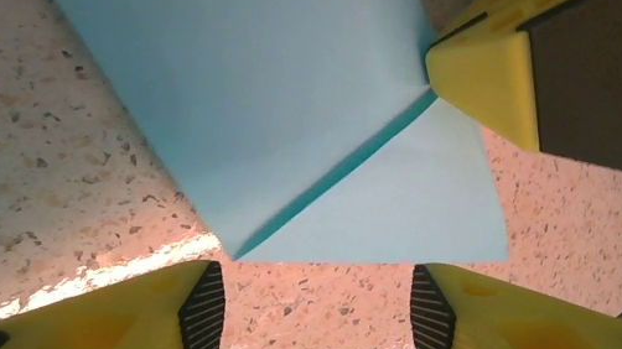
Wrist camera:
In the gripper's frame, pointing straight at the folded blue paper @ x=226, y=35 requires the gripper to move up.
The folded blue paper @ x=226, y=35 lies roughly 7.0 cm from the fingertips.
